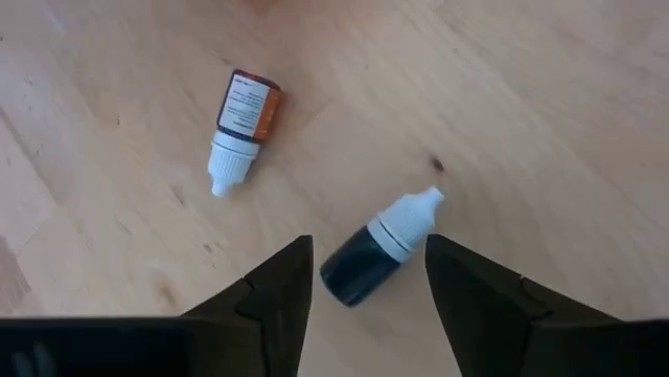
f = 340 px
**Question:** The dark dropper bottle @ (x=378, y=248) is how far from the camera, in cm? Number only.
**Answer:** 10.9

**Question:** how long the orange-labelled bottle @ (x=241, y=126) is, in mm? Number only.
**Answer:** 50

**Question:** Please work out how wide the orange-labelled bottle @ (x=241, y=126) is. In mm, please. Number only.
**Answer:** 18

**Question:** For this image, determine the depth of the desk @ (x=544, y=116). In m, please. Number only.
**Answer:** 0.110

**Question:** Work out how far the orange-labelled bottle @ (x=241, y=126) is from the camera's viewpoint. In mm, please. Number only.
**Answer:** 125

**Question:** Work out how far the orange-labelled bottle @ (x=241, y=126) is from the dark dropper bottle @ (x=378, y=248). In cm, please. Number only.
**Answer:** 6.7

